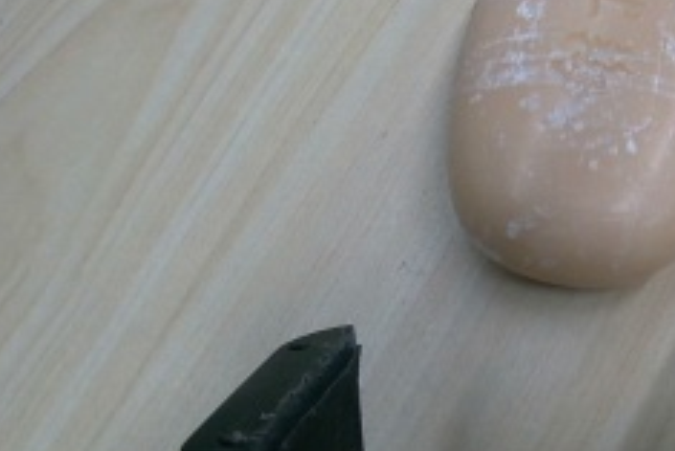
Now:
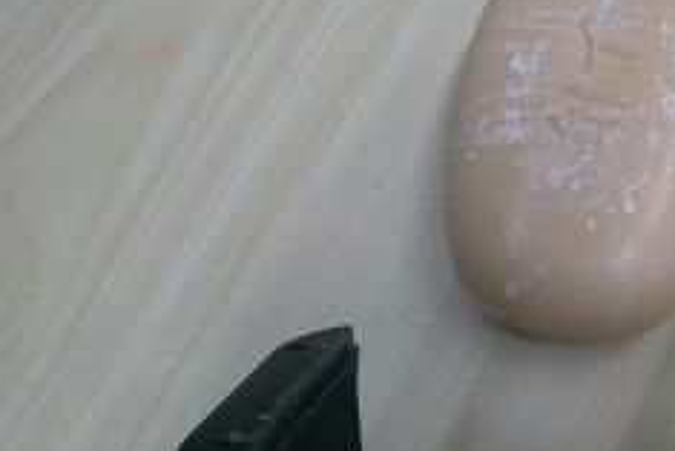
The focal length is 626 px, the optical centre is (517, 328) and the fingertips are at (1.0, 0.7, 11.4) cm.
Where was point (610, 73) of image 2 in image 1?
[615, 19]
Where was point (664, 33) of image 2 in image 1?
out of view
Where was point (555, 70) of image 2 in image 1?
[561, 15]
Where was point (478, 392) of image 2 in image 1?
[478, 339]
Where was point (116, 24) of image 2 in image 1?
out of view
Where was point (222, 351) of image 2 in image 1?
[225, 296]
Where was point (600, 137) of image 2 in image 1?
[603, 80]
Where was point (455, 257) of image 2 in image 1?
[457, 201]
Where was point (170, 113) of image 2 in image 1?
[180, 63]
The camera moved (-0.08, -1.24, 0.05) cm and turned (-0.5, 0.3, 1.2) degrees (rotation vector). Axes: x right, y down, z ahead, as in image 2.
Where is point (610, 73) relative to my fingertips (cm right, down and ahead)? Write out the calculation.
In image 1: (615, 19)
Lens distortion: small
Without the rotation = (615, 19) rotated by (0.5, -0.3, -1.2) degrees = (605, 10)
Disparity in y = 10 - 73 = -63 px
Pixels from centre = 10 - 328 = -318 px
Depth = (focal length * move down - pixels from centre * move ahead) / disparity = (626 * (-1.24) - (-318) * 0.05) / (-63) = (-776.24 - (-15.9)) / (-63) = -760.34 / (-63) = 12.1 cm
Right of the camera = (x - centre x) * depth / focal length = (610 - 517) * 12.1 / 626 = 1.8 cm
Down from the camera = (y - centre y) * depth / focal length = (73 - 328) * 12.1 / 626 = -4.9 cm
From the fingertips = (right, down, depth) - fingertips = (1.8, -4.9, 12.1) - (1.0, 0.7, 11.4) = (0.8, -5.6, 0.7) cm
If I closed now, would that point be between the fingertips? no
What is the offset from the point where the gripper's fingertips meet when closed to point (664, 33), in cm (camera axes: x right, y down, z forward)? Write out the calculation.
In image 1: out of view, so can't triangulate
Depth ≈ 12.2 cm
Right of the camera = (x - centre x) * depth / focal length = (664 - 517) * 12.2 / 626 = 2.9 cm
Down from the camera = (y - centre y) * depth / focal length = (33 - 328) * 12.2 / 626 = -5.7 cm
From the fingertips = (right, down, depth) - fingertips = (2.9, -5.7, 12.2) - (1.0, 0.7, 11.4) = (1.9, -6.4, 0.8) cm
If I closed now, would that point be between the fingertips? no
